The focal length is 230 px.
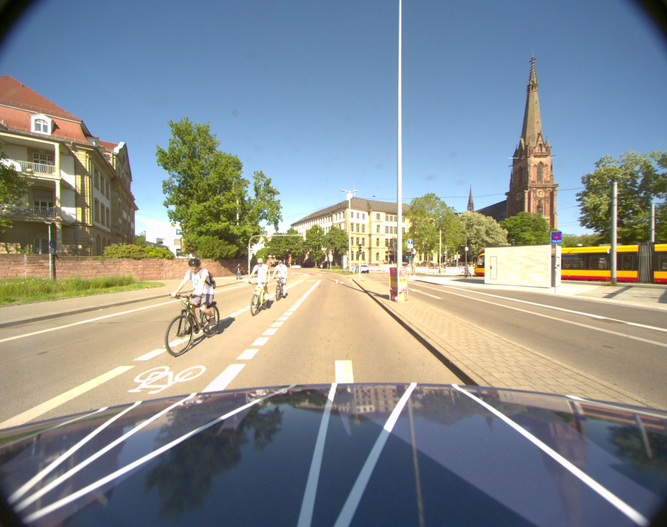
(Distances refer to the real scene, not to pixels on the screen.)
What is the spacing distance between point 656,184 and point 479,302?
158ft

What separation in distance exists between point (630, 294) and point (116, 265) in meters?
36.6

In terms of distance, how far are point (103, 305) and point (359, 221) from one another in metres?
70.7

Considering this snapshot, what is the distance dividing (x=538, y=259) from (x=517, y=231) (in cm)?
7876

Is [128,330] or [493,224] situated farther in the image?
[493,224]

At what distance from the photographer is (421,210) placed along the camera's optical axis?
204 feet

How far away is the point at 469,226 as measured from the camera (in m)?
66.6

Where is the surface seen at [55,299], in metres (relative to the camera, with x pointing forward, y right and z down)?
(10.48, -12.47, 1.50)

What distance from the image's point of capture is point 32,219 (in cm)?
2330

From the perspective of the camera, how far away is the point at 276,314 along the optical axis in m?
8.25

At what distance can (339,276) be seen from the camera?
3156 cm

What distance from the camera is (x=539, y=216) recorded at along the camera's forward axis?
2970 inches

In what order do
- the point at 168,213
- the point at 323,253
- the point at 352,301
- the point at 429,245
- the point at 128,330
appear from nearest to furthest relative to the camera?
the point at 128,330 < the point at 352,301 < the point at 168,213 < the point at 429,245 < the point at 323,253

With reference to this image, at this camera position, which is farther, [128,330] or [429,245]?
[429,245]

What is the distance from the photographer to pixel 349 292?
13.9m

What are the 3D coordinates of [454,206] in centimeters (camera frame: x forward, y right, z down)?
(6091, 3104, -1540)

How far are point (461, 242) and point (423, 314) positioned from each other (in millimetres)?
62798

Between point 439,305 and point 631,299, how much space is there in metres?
10.3

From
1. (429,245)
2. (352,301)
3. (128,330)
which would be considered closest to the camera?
(128,330)

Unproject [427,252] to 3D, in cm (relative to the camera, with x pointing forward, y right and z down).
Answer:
(7334, 2886, -441)

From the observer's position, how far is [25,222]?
81.9 feet

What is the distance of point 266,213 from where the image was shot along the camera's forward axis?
33.0m

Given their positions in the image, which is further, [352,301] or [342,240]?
[342,240]
